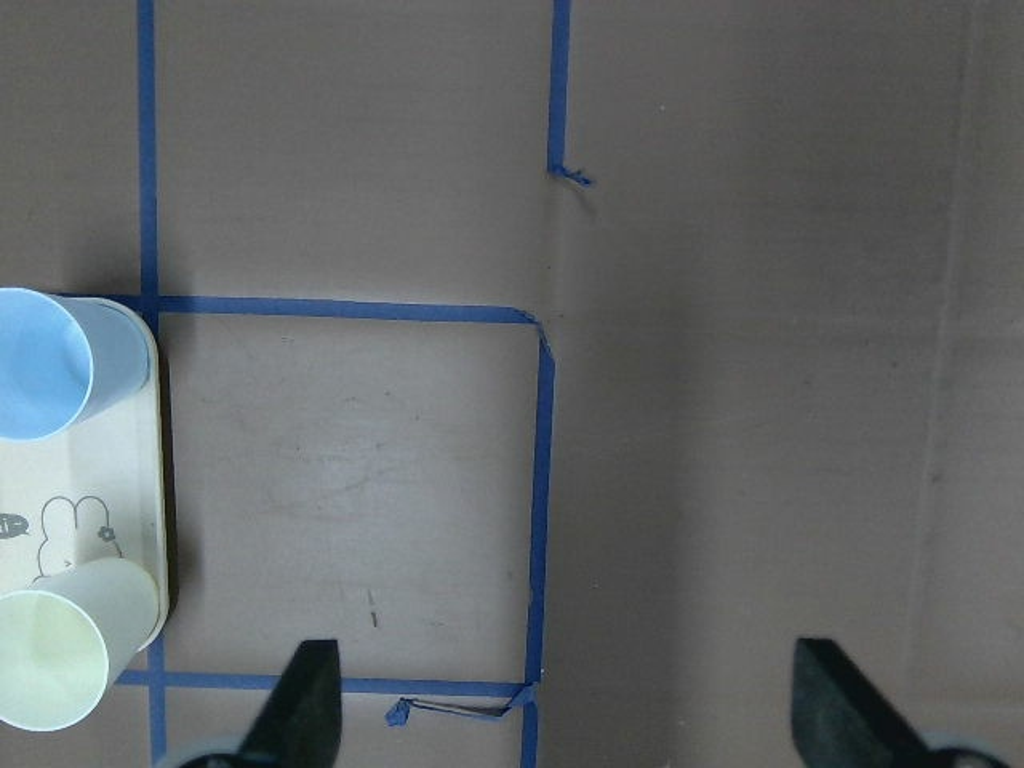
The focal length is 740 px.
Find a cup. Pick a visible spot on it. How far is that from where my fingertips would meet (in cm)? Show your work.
Where the fingertips would meet: pixel (573, 652), depth ≈ 16.0 cm
Cup: pixel (72, 631), depth ≈ 45.9 cm
Ahead = object depth - fingertip depth = 45.9 - 16.0 = 29.9 cm
Right of the fingertips ≈ -29.0 cm
Down from the fingertips ≈ 9.6 cm
Distance = sqrt(ahead^2 + right^2 + down^2) = sqrt(29.9^2 + (-29.0)^2 + 9.6^2) = 42.7 cm
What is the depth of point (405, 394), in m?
0.452
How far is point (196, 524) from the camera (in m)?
0.463
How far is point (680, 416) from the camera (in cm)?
45.5
